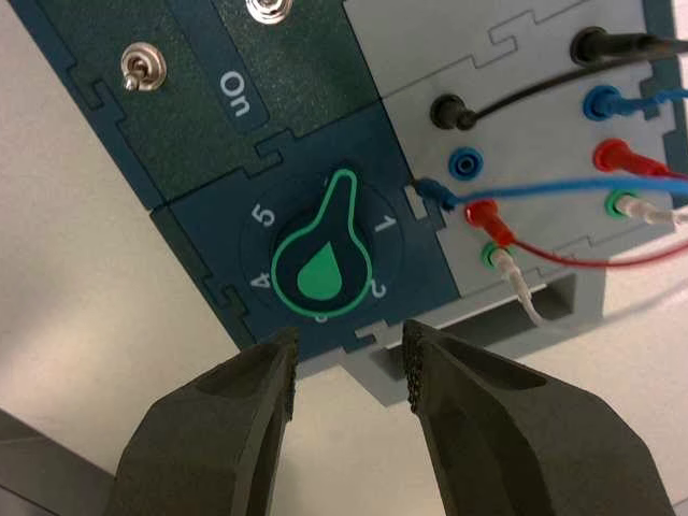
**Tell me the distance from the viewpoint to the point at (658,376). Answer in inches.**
13.5in

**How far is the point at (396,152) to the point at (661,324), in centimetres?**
26.1cm

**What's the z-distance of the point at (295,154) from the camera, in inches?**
7.1in

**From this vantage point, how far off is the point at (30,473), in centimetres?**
36.8cm

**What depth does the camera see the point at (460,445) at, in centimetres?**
10.8cm

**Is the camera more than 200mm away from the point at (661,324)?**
yes

